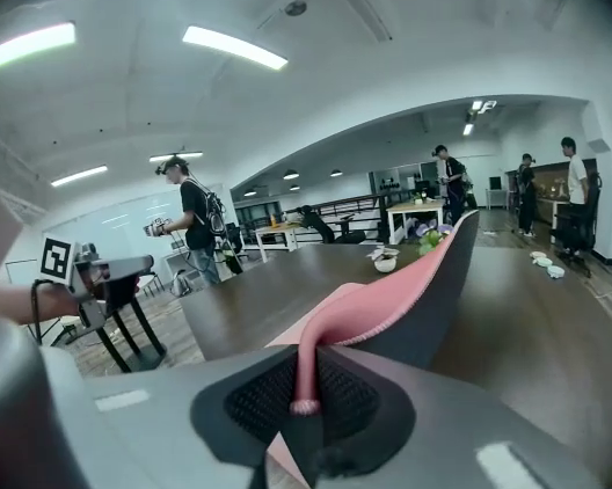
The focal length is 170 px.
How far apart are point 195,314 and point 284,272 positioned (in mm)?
363

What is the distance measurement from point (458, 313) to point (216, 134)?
18.273 ft

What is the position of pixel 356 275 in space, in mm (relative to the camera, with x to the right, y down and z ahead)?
(160, 97, 533)

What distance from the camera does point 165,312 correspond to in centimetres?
212.3

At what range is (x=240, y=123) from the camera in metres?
3.830

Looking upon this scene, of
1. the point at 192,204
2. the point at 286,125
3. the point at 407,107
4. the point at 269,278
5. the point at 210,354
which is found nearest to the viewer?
the point at 210,354

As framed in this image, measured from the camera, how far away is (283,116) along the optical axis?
3115 mm

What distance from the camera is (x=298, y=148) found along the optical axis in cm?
319.7

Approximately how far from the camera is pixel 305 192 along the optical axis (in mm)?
6050

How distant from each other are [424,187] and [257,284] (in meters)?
3.668

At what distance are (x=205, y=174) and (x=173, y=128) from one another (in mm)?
1644

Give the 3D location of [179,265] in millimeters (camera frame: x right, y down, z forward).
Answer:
(-2976, 461, 3539)

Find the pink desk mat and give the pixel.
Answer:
[399, 294]

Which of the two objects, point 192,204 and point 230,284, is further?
point 192,204

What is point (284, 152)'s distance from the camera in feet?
11.261

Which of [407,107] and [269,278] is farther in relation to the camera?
[407,107]

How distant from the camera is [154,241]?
3.341 metres

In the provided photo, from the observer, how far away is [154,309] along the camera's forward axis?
7.417 feet
